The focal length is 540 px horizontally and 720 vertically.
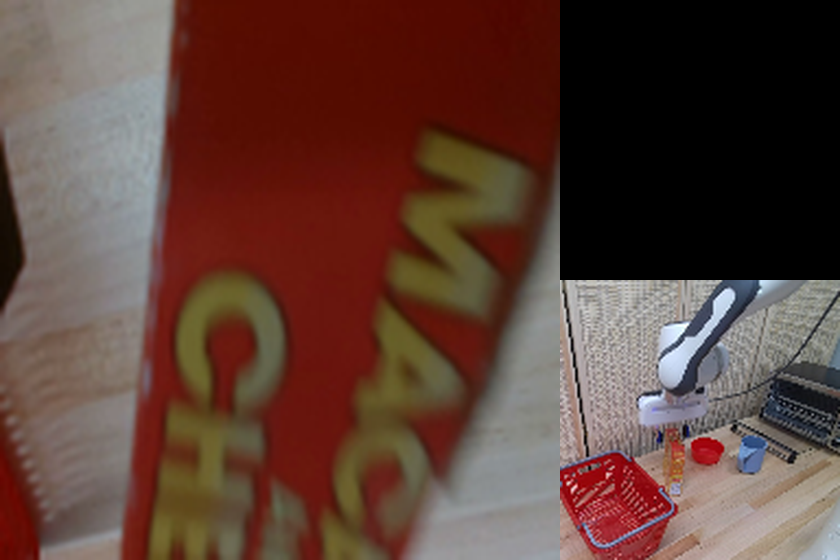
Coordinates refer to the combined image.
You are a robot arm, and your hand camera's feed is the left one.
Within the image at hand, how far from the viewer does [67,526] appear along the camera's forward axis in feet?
0.972

